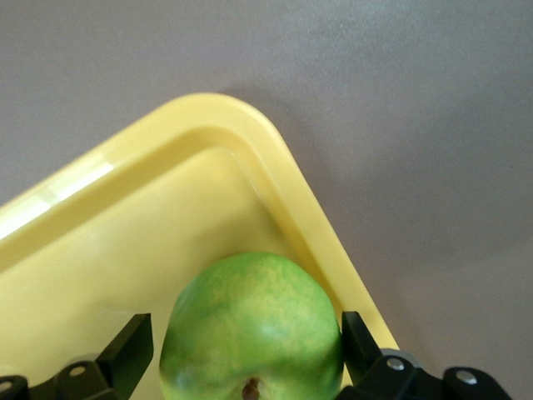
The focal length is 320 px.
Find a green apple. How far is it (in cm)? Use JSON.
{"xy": [254, 333], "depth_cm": 11.5}
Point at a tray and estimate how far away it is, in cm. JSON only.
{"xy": [201, 183], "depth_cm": 16.8}
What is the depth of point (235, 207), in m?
0.172
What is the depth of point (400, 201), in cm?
18.0
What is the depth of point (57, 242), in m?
0.173
